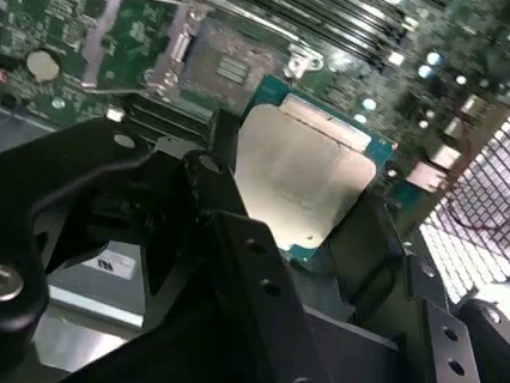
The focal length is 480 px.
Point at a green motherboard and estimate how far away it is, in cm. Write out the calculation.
Pixel: (171, 7)
Endpoints: (8, 6), (494, 34)
Span in pixels = √((494 − 8)² + (34 − 6)²) = 487 px
Actual span ≈ 30.9 cm
Distance from the camera = focal length × actual span ÷ span in pixels = 480 × 30.9 ÷ 487 = 30.5 cm
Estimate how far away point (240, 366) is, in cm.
6.9
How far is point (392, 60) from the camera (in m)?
0.294
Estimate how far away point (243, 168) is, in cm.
14.6
